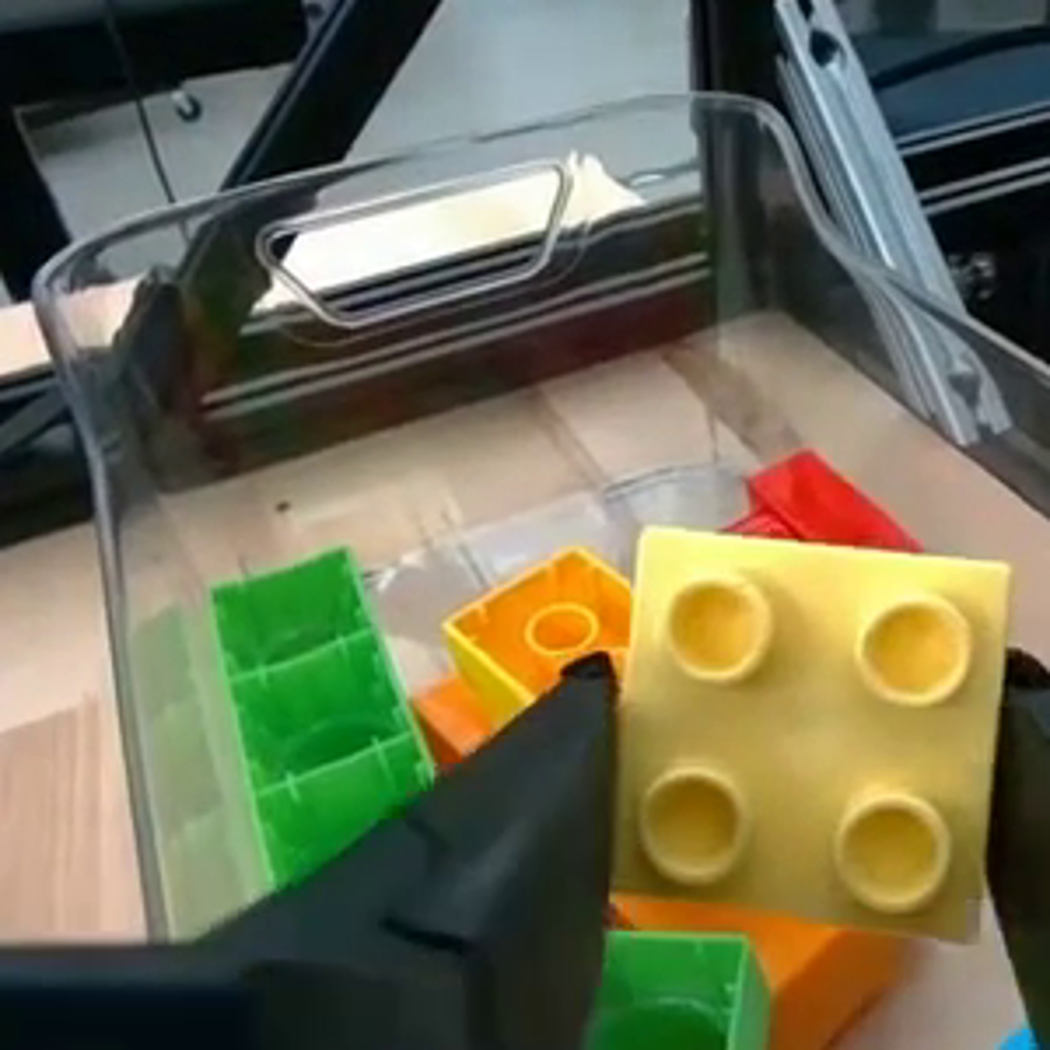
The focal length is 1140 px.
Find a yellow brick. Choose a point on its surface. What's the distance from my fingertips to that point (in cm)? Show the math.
Where the fingertips would meet: pixel (801, 706), depth ≈ 11.0 cm
Yellow brick: pixel (817, 736), depth ≈ 9.7 cm
Ahead = object depth − fingertip depth = 9.7 − 11.0 = -1.3 cm
Right of the fingertips ≈ 0.0 cm
Down from the fingertips ≈ 0.1 cm
Straight-line distance = √(ahead² + right² + down²) = √((-1.3)² + 0.0² + 0.1²) = 1.3 cm
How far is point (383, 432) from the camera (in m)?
0.366
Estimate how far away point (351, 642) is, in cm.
22.1
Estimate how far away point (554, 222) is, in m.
0.353
